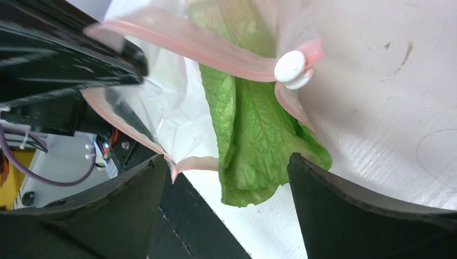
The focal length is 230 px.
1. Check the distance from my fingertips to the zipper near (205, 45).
It measures 7.1 centimetres.
